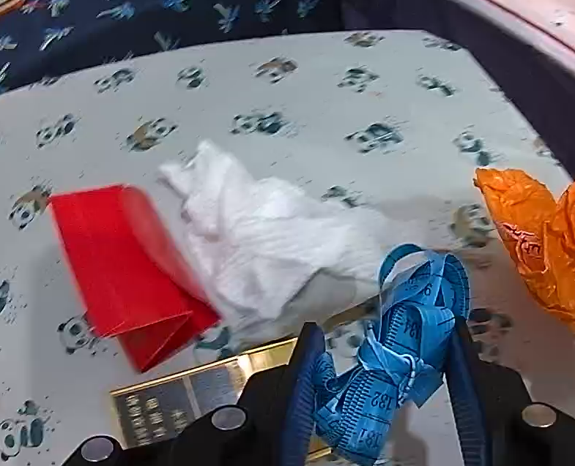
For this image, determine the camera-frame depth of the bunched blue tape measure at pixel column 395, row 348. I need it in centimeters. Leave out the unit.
10.5
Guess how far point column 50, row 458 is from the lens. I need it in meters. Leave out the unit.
0.179
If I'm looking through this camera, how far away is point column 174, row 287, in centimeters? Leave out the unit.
20.1
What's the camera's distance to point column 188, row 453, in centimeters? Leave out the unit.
7.2
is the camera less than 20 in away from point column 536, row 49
Yes
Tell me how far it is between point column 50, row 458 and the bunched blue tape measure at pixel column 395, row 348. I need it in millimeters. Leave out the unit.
183
